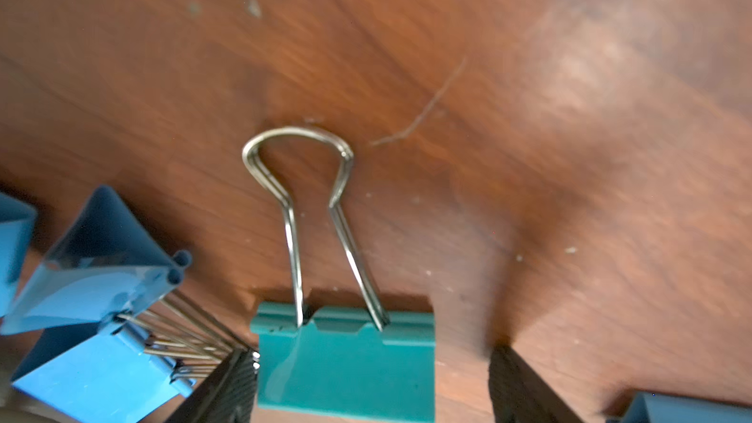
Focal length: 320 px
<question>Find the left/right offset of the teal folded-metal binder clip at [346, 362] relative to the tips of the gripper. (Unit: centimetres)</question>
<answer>Left by 0.8 cm</answer>
